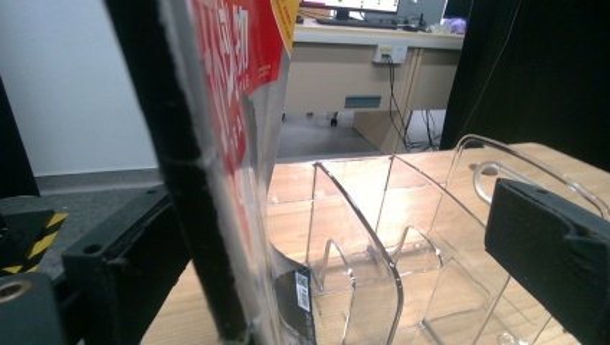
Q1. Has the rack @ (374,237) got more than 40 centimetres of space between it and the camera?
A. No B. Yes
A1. A

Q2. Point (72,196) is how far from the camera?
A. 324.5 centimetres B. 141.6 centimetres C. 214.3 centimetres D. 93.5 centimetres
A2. B

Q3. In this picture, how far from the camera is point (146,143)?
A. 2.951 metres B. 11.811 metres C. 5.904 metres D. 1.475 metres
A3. D

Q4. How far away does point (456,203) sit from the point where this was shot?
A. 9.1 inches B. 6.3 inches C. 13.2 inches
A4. A

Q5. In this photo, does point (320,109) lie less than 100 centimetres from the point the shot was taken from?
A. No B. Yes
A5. A

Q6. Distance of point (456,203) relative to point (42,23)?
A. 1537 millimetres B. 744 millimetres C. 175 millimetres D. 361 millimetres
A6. A

